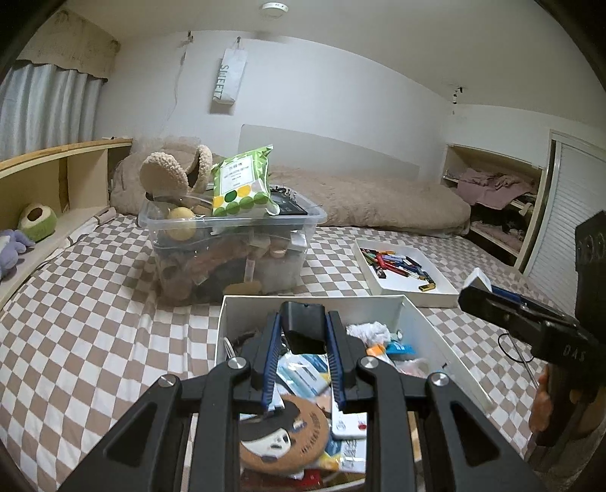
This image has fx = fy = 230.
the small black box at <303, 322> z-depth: 10.8cm
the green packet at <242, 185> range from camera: 38.6cm
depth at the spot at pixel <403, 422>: 4.9cm
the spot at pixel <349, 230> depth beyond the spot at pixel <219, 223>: 63.2cm
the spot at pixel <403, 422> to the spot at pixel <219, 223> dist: 38.1cm
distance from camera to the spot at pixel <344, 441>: 17.0cm
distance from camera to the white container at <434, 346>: 29.2cm
